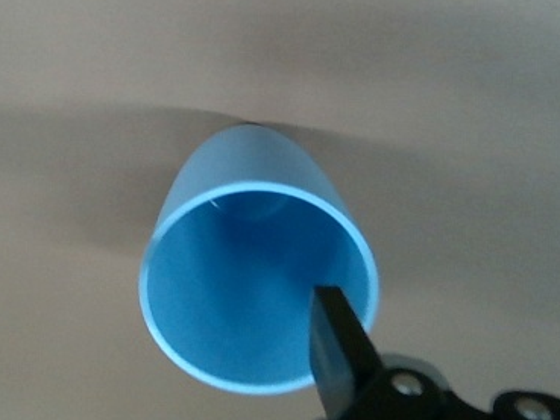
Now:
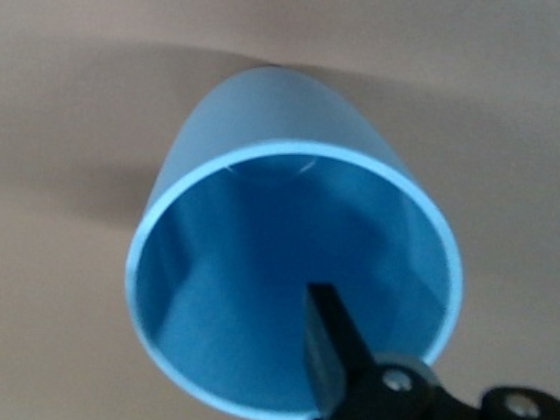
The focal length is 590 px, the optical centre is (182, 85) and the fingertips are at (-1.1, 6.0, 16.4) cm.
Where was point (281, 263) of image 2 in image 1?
[256, 279]
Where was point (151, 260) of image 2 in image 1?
[158, 265]
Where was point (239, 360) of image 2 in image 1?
[223, 348]
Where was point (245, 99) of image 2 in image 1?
[230, 148]
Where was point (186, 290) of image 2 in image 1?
[182, 295]
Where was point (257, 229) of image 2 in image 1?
[237, 253]
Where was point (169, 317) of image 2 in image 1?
[169, 313]
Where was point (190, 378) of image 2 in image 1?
[186, 359]
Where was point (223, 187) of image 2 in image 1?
[210, 216]
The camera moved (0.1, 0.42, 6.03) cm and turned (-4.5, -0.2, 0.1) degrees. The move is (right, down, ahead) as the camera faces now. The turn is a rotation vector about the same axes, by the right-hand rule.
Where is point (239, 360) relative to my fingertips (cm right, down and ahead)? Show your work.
In image 1: (223, 348)
Lens distortion: small
Corrected for the turn = (223, 348) rotated by (4.5, 0.2, -0.1) degrees = (224, 294)
Shift in y = 294 - 360 = -66 px
Pixels from centre = 294 - 85 = 209 px
Depth = (focal length · move down - pixels from centre · move ahead) / shift = (590 · 0.42 - 209 · 6.03) / (-66) = (247.8 - 1260.27) / (-66) = -1012.47 / (-66) = 15.3 cm
Right of the camera = (x - centre x) · depth / focal length = (239 - 182) · 15.3 / 590 = 1.5 cm
Down from the camera = (y - centre y) · depth / focal length = (360 - 85) · 15.3 / 590 = 7.1 cm
Offset = (right, down, depth) - fingertips = (1.5, 7.1, 15.3) - (-1.1, 6.0, 16.4) = (2.6, 1.1, -1.1) cm
Is that point where the fingertips would close? maybe
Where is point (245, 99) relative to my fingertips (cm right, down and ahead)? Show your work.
In image 1: (230, 148)
Lens distortion: small
Corrected for the turn = (230, 148) rotated by (4.5, 0.2, -0.1) degrees = (232, 101)
Shift in x = 232 - 245 = -13 px
Pixels from centre = 232 - 182 = 50 px
Depth = (focal length · move right - pixels from centre · move ahead) / shift = (590 · 0.1 - 50 · 6.03) / (-13) = (59 - 301.5) / (-13) = -242.5 / (-13) = 18.7 cm
Right of the camera = (x - centre x) · depth / focal length = (245 - 182) · 18.7 / 590 = 2.0 cm
Down from the camera = (y - centre y) · depth / focal length = (99 - 85) · 18.7 / 590 = 0.4 cm
Offset = (right, down, depth) - fingertips = (2.0, 0.4, 18.7) - (-1.1, 6.0, 16.4) = (3.1, -5.6, 2.3) cm
Is that point where the fingertips would close? no
